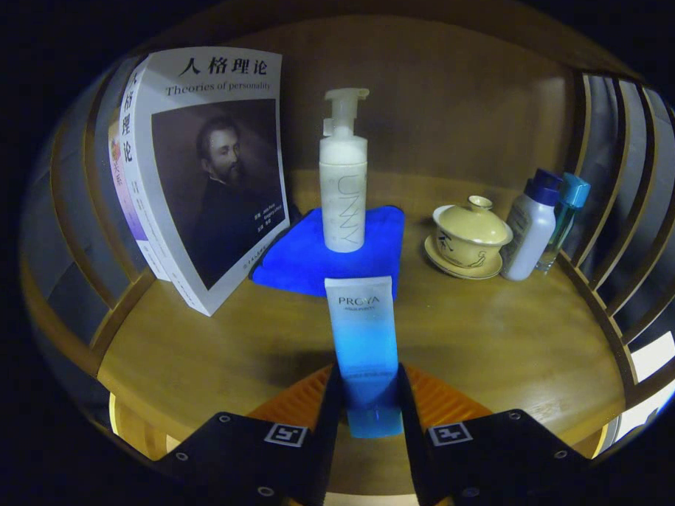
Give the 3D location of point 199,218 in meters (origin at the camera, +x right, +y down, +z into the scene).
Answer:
(-0.108, -0.031, 0.165)

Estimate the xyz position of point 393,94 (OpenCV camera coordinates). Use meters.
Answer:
(0.057, -0.214, 0.217)

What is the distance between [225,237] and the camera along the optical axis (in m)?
0.198

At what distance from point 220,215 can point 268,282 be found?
0.266 ft

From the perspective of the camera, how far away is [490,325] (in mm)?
168

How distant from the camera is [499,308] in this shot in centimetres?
18.2

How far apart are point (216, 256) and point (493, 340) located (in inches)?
9.69

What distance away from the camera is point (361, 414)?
10.5cm

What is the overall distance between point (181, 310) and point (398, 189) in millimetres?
303

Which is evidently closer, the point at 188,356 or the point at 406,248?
the point at 188,356

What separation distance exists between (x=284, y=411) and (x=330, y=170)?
192mm

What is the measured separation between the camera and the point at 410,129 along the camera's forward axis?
24.5 cm

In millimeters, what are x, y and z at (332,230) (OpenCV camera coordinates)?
(-5, -25, 230)

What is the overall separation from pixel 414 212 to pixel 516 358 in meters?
0.248

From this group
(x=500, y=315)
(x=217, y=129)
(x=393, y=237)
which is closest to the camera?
(x=217, y=129)

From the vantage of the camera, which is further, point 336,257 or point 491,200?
point 491,200

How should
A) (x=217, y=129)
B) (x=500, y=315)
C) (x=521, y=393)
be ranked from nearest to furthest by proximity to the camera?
(x=521, y=393), (x=217, y=129), (x=500, y=315)

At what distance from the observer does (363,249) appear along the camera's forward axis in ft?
0.792

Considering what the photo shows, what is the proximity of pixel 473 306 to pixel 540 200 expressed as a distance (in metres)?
0.131

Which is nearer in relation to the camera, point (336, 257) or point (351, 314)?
point (351, 314)

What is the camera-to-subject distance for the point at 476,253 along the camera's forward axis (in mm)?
193

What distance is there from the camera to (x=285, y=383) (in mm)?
141

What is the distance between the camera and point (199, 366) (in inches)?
5.84
